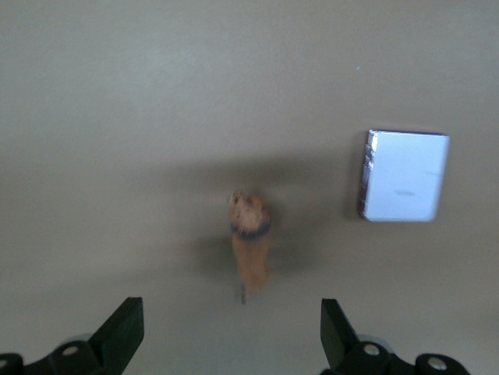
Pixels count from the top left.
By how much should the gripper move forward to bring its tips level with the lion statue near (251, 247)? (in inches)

Around 3.0 in.

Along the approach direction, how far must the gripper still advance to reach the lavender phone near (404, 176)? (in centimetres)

Around 11.4 cm.

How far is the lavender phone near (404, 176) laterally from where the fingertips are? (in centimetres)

14.8 cm to the right.

